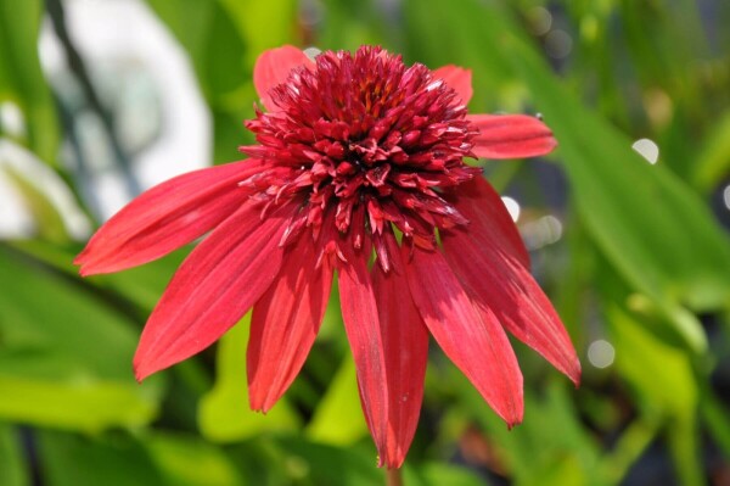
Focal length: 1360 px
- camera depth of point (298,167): 9.4 inches
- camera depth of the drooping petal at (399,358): 8.7 inches
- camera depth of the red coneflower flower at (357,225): 9.2 inches
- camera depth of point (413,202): 9.1 inches
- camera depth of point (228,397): 13.7 inches
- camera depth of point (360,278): 8.9 inches
